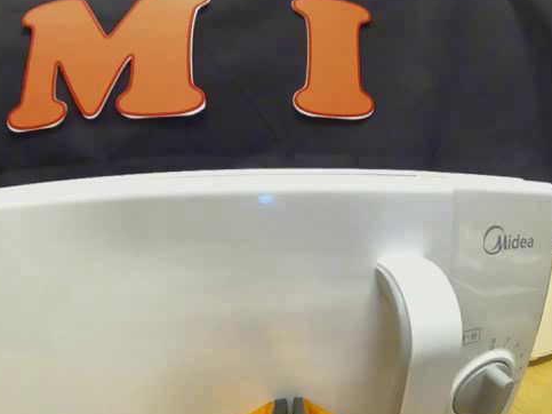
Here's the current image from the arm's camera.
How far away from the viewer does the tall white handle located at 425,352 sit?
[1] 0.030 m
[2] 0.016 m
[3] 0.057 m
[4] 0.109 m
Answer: 4
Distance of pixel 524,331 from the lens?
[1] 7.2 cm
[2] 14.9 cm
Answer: 2
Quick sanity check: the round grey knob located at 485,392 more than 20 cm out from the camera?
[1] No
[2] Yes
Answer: 1
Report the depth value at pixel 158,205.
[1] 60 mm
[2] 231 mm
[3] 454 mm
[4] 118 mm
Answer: 4
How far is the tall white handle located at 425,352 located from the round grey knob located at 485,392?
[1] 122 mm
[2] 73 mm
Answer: 2
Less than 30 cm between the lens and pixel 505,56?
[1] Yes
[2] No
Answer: 2
